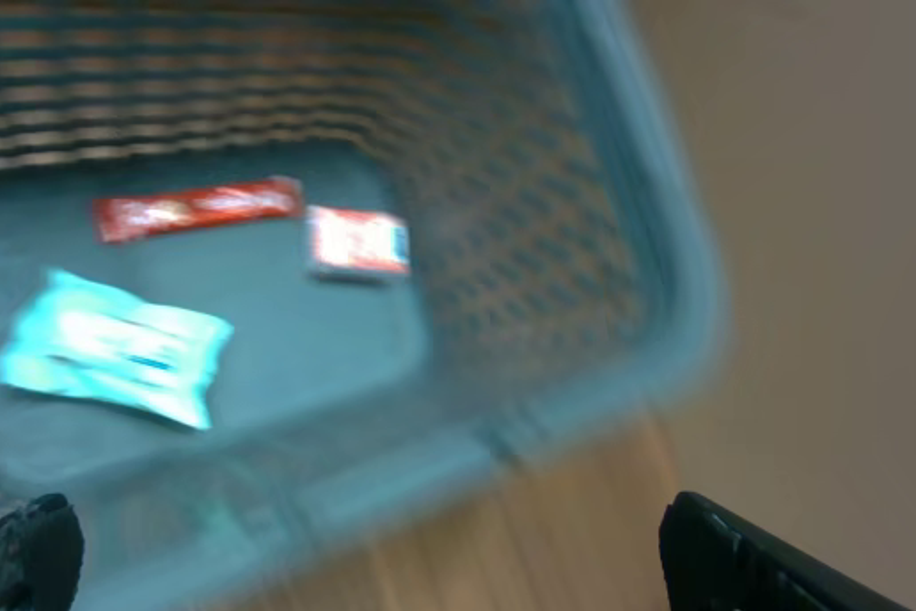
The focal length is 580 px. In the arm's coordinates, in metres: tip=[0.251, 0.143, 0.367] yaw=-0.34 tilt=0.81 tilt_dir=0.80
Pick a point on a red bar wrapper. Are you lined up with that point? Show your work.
Red bar wrapper: pixel (134, 219)
Where the gripper would land if lowered vertically: (177, 483)
Gap right in the picture ≈ -0.047 m
Gap up in the picture ≈ 0.193 m
Picture right, in the arm's axes = (cos(yaw), sin(yaw)) = (cos(-0.34), sin(-0.34)) = (0.943, -0.333)
Picture up, in the arm's axes = (-sin(yaw), cos(yaw)) = (0.333, 0.943)
Move = gap right · picture right + gap up · picture up = -0.047 · (0.943, -0.333) + 0.193 · (0.333, 0.943) = (0.020, 0.198) m
New position = tip + move = (0.251, 0.143) + (0.020, 0.198) = (0.271, 0.341) m
Distance to move = √(0.020² + 0.198²) = 0.199 m
Lined up (within 0.02 m)? 0.199 ≥ 0.02, so no
